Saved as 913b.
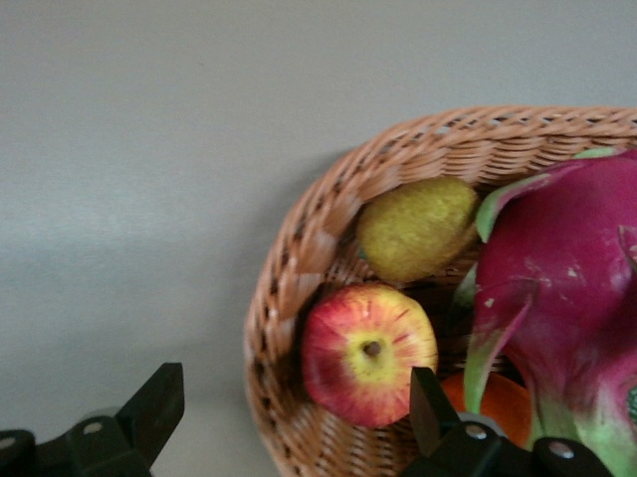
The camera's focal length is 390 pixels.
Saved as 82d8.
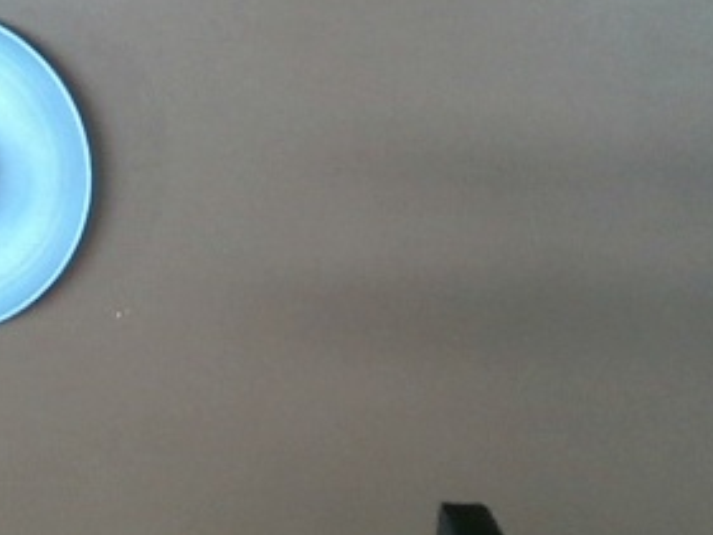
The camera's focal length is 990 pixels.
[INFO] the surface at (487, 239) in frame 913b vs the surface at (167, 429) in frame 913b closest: the surface at (167, 429) in frame 913b
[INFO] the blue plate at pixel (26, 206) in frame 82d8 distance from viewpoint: 0.580m
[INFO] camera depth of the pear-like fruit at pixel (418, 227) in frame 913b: 0.186m
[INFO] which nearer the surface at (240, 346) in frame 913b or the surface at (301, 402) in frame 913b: the surface at (301, 402) in frame 913b
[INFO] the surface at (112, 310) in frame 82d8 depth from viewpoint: 0.608m
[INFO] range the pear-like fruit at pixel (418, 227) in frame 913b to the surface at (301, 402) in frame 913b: 0.111m
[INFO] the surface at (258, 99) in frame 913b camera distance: 0.241m
